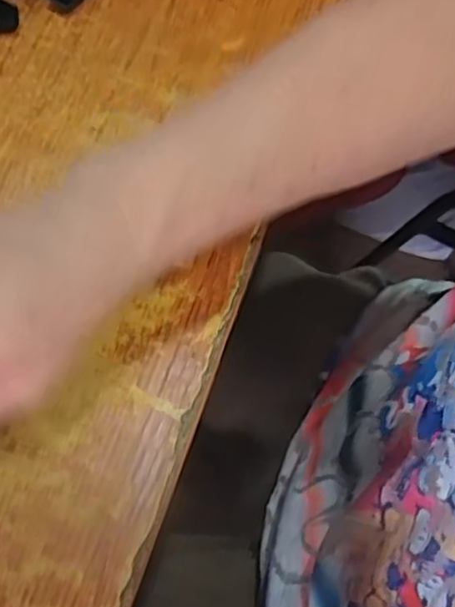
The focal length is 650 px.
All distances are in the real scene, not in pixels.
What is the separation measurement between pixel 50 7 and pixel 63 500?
27.0 centimetres

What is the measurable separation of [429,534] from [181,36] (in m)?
0.286

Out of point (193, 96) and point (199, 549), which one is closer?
point (193, 96)

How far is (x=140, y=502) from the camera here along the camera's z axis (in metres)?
0.261

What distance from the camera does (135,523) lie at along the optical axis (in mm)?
257

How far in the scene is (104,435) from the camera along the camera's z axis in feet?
0.899

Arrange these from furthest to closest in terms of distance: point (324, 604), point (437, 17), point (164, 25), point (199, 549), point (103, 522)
point (199, 549)
point (164, 25)
point (324, 604)
point (437, 17)
point (103, 522)

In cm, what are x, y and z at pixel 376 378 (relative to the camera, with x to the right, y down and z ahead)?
(7.8, 4.1, 35.3)

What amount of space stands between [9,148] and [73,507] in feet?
0.605

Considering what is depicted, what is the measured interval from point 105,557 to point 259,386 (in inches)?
9.14

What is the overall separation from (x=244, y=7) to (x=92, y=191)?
0.201 meters

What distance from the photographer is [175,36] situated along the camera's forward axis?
0.381m

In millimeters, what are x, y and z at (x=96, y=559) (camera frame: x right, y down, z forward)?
(-52, 103, 248)

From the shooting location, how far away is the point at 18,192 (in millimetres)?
325

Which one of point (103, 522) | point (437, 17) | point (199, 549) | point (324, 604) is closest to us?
point (103, 522)

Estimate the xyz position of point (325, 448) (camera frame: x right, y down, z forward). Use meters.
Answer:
(0.056, 0.085, 0.379)

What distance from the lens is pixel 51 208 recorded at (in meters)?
0.239

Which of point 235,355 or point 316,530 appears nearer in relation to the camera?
point 316,530

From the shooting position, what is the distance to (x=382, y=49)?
28.3cm

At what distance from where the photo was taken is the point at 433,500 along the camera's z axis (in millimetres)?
246

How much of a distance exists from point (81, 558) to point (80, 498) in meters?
0.025

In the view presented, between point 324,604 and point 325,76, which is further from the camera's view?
point 324,604

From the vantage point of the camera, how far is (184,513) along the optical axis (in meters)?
0.477
